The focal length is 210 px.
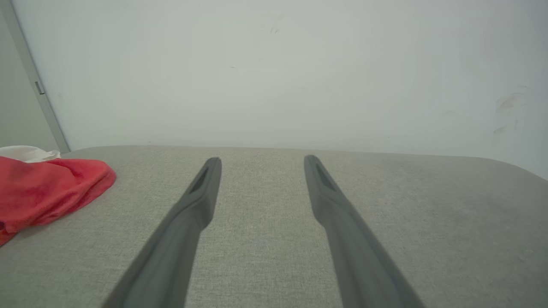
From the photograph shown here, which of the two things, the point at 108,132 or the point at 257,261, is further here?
the point at 108,132

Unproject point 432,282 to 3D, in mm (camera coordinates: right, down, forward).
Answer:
(167, 142, 209)

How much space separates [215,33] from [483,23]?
71.0 cm

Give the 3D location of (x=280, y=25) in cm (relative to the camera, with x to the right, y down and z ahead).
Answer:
(2.0, -30.7, 52.3)

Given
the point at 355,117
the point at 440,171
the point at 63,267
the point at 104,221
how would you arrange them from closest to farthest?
the point at 63,267, the point at 104,221, the point at 440,171, the point at 355,117

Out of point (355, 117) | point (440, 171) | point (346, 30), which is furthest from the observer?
point (355, 117)

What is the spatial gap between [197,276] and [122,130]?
61.4cm

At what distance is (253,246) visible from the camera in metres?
0.239

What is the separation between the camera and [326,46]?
545 millimetres

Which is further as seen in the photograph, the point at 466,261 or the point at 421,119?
the point at 421,119

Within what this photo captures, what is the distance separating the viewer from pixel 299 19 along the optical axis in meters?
0.517

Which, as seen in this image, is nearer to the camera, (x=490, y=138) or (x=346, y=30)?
(x=346, y=30)

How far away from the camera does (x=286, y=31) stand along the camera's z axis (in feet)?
1.735

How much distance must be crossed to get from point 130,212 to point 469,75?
34.20 inches

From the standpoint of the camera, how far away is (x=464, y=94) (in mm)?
602

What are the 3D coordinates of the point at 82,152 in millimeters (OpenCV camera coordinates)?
(-424, 13, 451)

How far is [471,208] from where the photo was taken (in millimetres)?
310

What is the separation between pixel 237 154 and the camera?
0.449m

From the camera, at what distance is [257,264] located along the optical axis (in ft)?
0.722

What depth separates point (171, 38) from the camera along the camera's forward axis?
531 millimetres

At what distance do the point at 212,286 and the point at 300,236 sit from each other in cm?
11.0

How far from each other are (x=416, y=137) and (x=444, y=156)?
181 mm

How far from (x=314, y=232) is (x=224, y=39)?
504 millimetres
